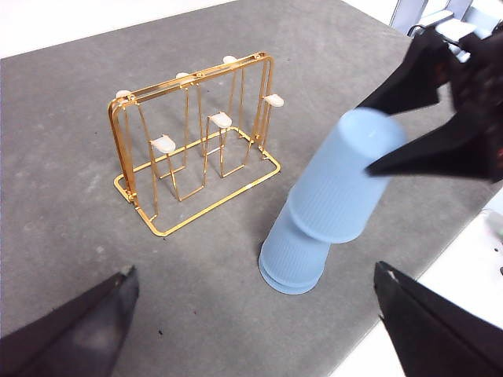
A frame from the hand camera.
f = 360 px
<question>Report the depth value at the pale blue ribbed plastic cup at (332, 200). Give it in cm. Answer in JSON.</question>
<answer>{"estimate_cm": 30.4}</answer>
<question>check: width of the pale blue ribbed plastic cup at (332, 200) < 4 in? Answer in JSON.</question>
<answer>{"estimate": true}</answer>
